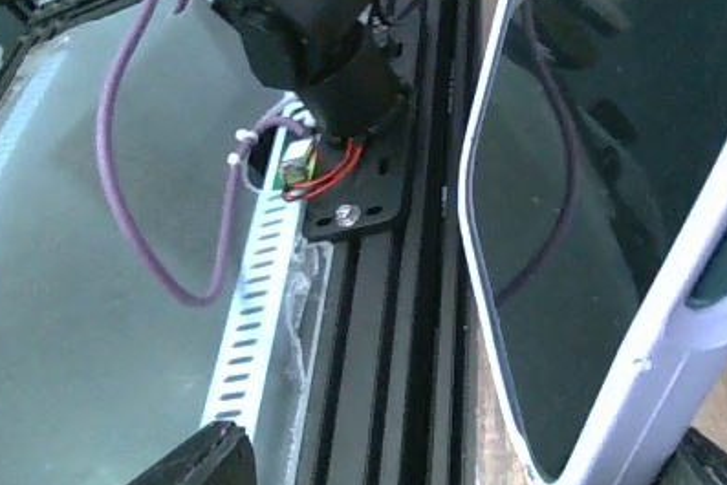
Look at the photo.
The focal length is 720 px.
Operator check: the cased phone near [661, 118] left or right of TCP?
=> Right, judging by the image.
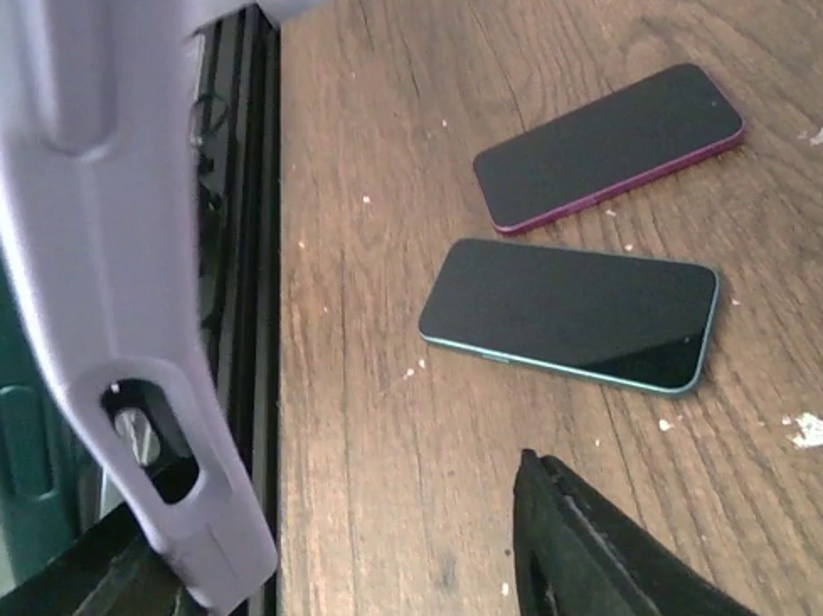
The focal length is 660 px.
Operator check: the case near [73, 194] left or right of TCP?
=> Left, judging by the image.
